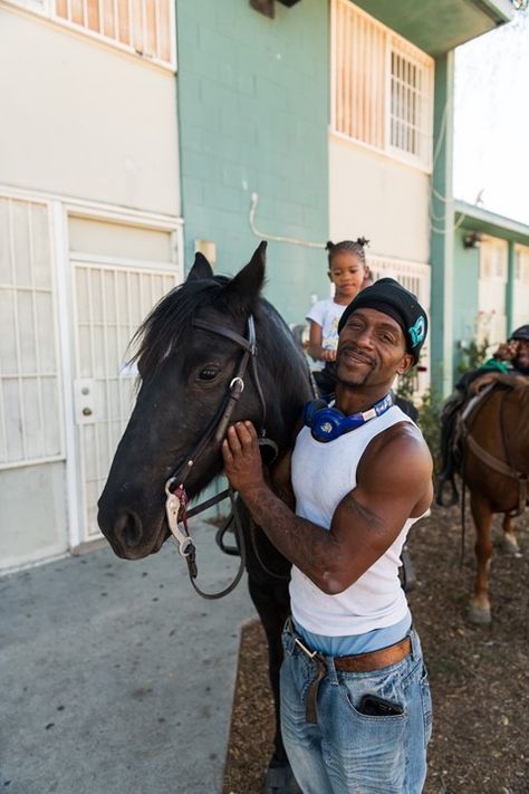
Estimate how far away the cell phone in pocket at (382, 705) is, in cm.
122.5
